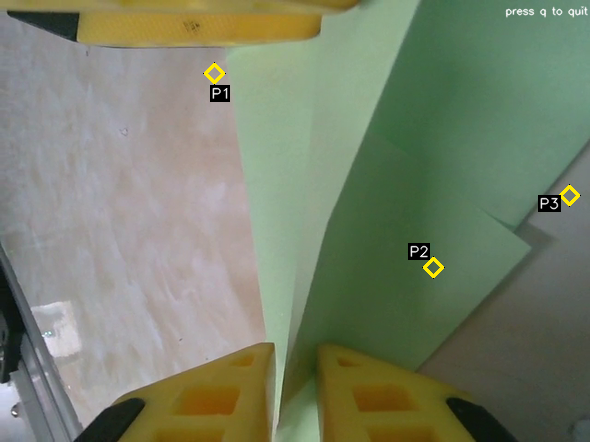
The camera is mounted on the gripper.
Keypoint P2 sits 7.4 centimetres from the camera.
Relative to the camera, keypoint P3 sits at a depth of 6.1 centimetres.
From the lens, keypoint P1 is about 11.9 centimetres away.
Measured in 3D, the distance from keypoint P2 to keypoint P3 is 2.6 centimetres.
